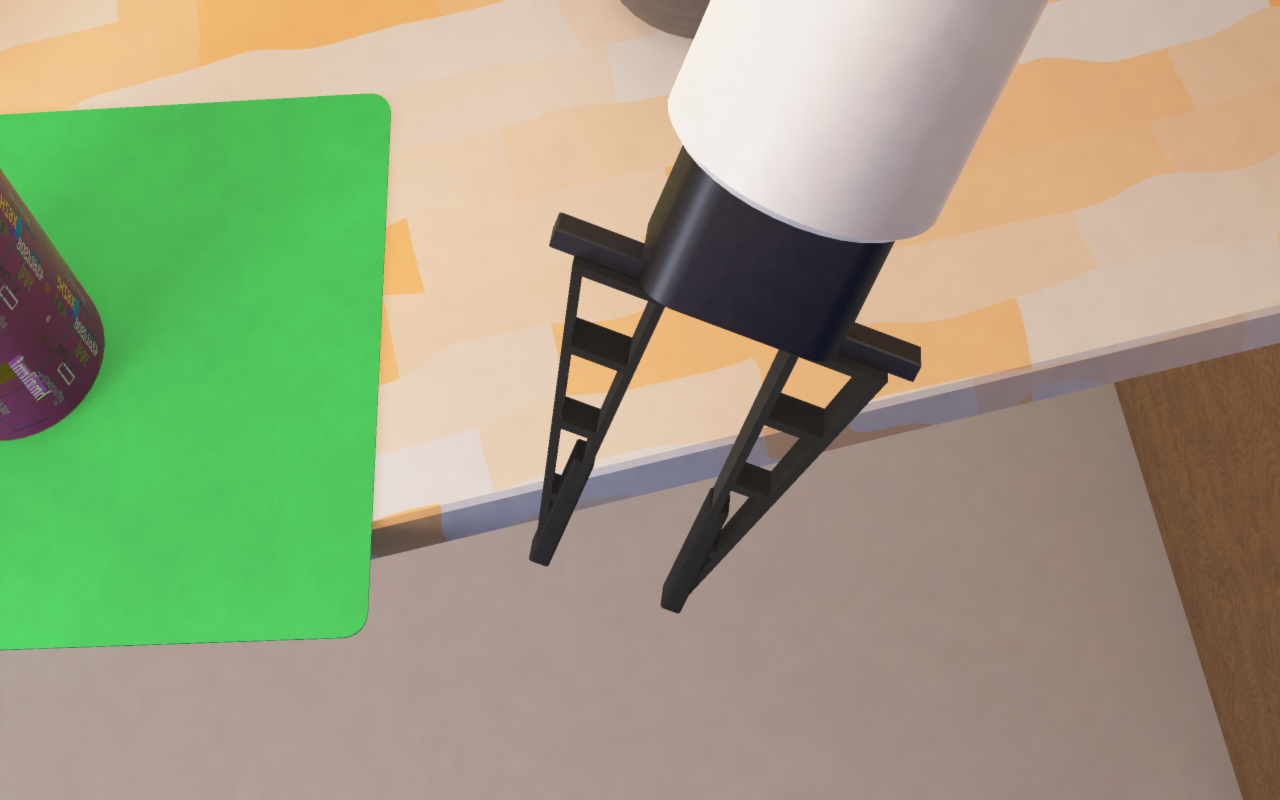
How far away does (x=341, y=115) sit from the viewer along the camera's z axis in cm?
98.1

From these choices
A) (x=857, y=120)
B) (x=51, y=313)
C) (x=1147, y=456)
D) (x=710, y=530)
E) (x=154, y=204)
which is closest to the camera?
(x=857, y=120)

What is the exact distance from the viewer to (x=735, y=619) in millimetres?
1837

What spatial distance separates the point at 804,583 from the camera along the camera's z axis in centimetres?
184.1

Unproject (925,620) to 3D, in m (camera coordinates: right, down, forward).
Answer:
(0.190, 0.147, 1.821)

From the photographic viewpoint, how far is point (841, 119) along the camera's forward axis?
641mm

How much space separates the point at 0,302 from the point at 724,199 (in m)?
0.299

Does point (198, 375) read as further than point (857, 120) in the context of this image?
Yes

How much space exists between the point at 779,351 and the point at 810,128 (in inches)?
3.84

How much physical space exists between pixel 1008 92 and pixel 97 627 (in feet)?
1.186

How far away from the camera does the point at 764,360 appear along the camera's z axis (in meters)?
0.924

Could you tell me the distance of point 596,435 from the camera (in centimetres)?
73.1

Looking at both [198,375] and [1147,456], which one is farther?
[1147,456]

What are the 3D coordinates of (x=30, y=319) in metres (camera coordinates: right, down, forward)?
(-0.198, -0.026, 0.888)

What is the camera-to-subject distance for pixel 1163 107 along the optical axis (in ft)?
3.097

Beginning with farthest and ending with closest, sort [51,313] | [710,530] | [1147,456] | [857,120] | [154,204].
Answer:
[1147,456] > [154,204] > [51,313] > [710,530] > [857,120]

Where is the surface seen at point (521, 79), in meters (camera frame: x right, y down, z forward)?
(-0.042, -0.115, 0.979)

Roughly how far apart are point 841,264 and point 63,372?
34.7 cm

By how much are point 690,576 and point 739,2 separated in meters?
0.178

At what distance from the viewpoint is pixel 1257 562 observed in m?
1.504

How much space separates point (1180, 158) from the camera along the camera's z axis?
36.83 inches

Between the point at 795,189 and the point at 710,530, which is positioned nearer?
the point at 795,189

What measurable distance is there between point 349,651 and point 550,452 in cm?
114.9
